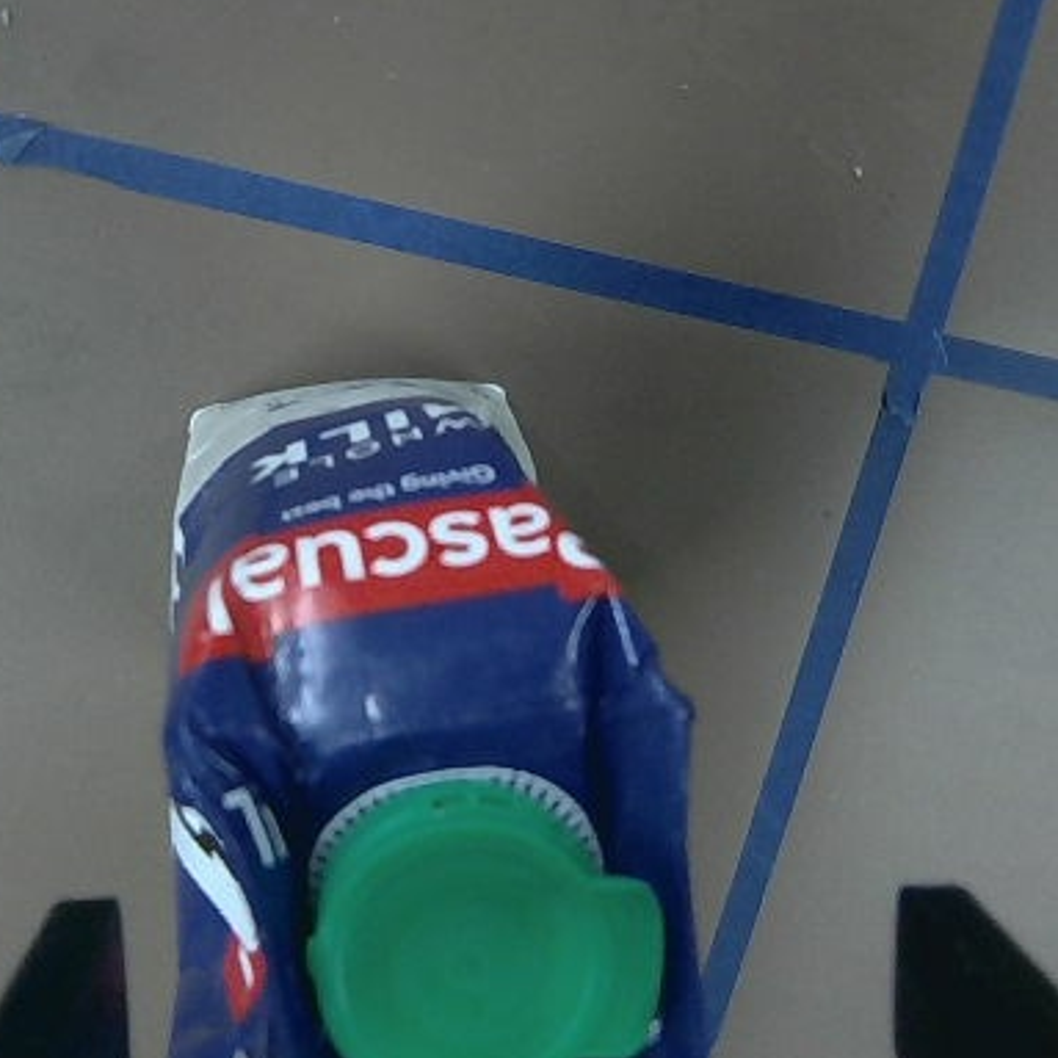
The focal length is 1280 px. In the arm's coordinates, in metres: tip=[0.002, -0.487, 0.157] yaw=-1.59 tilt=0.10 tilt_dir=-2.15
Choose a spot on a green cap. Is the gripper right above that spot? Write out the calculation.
Green cap: at (482, 946)
Spot straight below the gripper: (500, 921)
Gap right in the image ≈ -0.006 m
Gap up in the image ≈ 0.015 m
Image right, in the arm's axes = (cos(yaw), sin(yaw)) = (cos(-1.59), sin(-1.59)) = (-0.019, -1.000)
Image up, in the arm's axes = (-sin(yaw), cos(yaw)) = (1.000, -0.019)
Move = gap right * image right + gap up * image up = -0.006 * (-0.019, -1.000) + 0.015 * (1.000, -0.019) = (0.015, 0.006) m
Target = tip + move = (0.002, -0.487) + (0.015, 0.006) = (0.017, -0.481) m
Distance to move = sqrt(0.015^2 + 0.006^2) = 0.016 m
Lined up (within 0.02 m)? 0.016 < 0.02, so yes
